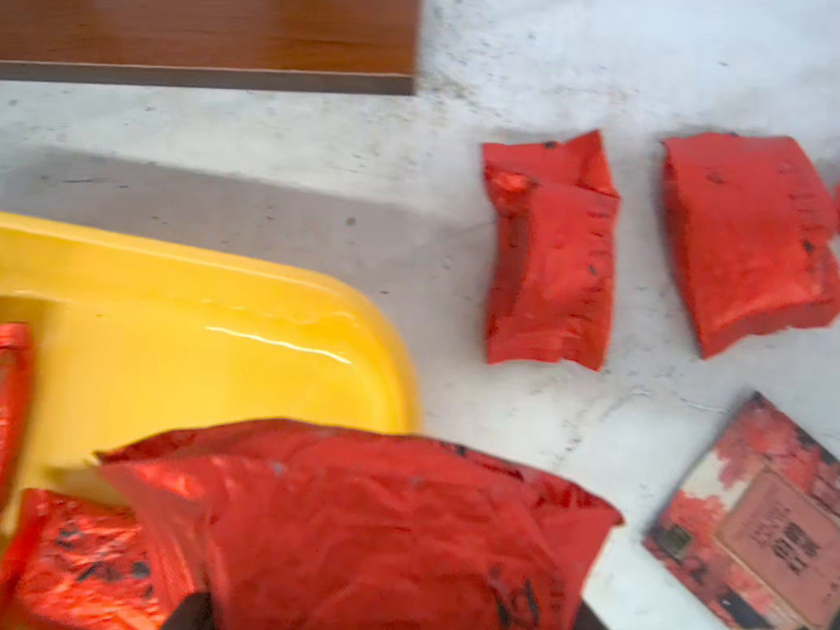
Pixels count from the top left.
Input: A crop window starts centred on the image; to bring it closer to the red foil pouch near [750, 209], should it slide left or right?
Output: right
Input: To push the plain yellow storage box near [180, 335] off the farther of the photo's left and right edges, which side of it do I poke, right or left?
Output: left
Input: If one sentence says the red foil pouch is not left of centre and another says the red foil pouch is not right of centre, which sentence is wrong, the second or the first?
Output: the second
